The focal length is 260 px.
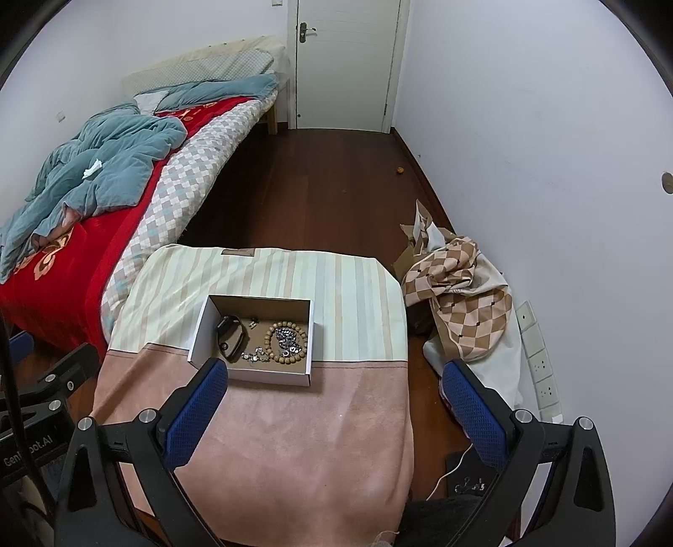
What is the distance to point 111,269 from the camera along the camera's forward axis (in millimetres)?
433

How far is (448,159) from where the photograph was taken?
116.5 centimetres

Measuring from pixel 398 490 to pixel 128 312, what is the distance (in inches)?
23.82

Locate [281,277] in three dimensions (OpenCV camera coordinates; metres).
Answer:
(-0.105, -0.017, 0.503)

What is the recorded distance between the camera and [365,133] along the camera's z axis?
2.034 m

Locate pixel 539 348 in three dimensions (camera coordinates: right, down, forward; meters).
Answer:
(0.627, 0.192, 0.594)

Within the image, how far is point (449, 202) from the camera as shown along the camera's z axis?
3.977ft

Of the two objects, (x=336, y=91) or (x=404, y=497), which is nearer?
(x=404, y=497)

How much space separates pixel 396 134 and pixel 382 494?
2377mm

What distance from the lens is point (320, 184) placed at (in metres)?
1.474

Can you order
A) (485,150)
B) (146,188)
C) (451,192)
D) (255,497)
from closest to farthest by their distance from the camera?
(255,497)
(146,188)
(485,150)
(451,192)

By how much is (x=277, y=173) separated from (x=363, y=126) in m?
1.089

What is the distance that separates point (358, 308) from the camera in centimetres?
47.0

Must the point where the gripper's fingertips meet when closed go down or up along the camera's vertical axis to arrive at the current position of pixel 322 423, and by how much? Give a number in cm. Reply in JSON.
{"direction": "down", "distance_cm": 16.9}

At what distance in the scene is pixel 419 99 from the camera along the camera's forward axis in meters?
1.364

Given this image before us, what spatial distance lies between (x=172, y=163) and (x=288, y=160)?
3.492 feet

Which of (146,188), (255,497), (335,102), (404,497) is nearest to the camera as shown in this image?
(255,497)

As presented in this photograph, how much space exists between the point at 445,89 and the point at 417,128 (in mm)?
498

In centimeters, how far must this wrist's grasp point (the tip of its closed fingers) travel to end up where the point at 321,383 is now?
28.5

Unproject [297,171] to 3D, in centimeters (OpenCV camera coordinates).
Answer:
(-24.0, -74.6, 156.2)

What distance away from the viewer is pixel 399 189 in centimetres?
150.4

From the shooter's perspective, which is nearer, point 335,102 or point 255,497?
point 255,497

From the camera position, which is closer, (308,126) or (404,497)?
(404,497)

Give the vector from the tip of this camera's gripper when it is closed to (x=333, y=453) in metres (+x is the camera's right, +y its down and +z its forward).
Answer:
(-0.003, 0.209, 0.194)

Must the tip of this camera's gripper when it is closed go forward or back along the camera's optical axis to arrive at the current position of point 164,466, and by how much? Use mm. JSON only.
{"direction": "back", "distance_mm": 83}

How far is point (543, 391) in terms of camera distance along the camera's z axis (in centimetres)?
54.3

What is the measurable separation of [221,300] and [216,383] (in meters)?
0.331
